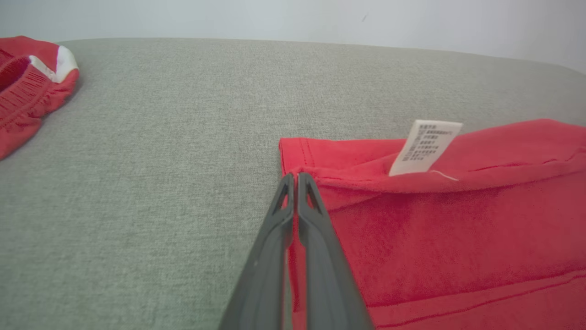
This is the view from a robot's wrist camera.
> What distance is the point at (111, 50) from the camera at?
Judging by eye, the point at (111, 50) is 253mm from the camera.
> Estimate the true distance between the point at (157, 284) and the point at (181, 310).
In the real scene, the point at (157, 284) and the point at (181, 310) are separated by 19mm, point to point.
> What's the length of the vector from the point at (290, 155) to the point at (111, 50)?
The straight-line distance between the point at (290, 155) and the point at (111, 50) is 271mm.
